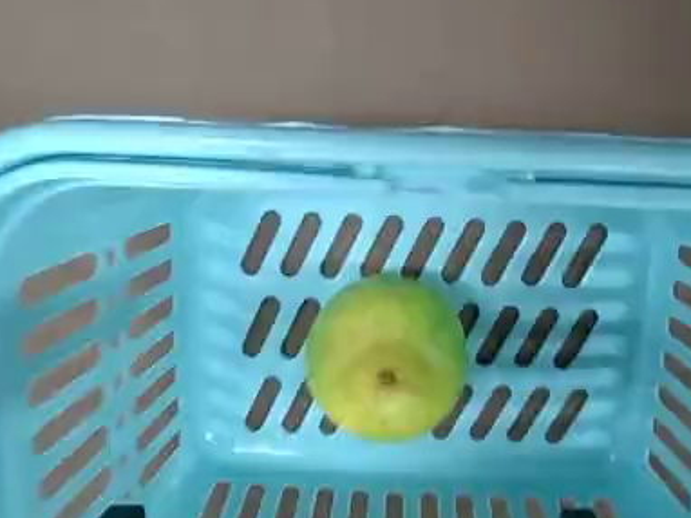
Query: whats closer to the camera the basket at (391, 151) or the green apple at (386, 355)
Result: the basket
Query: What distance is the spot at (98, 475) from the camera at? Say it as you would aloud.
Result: twelve inches
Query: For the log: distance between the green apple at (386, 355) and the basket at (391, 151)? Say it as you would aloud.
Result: six inches
